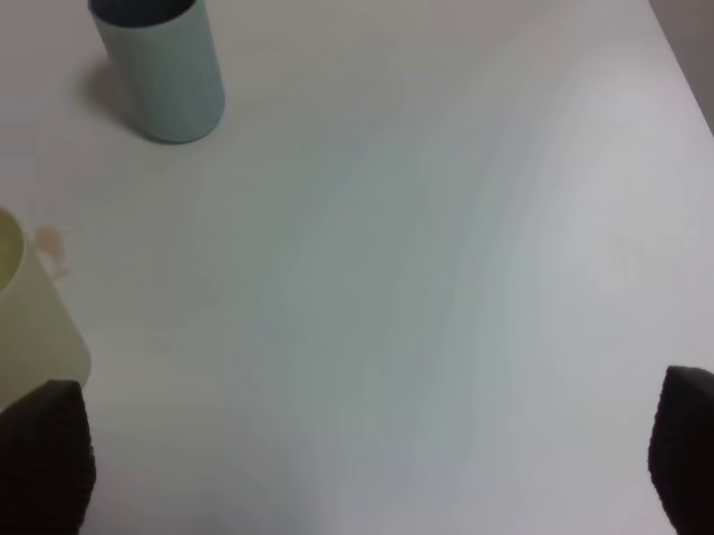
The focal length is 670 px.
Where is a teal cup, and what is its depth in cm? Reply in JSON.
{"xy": [162, 67], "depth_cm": 40.7}
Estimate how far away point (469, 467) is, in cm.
33.0
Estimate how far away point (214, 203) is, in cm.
43.8
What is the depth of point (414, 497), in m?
0.321
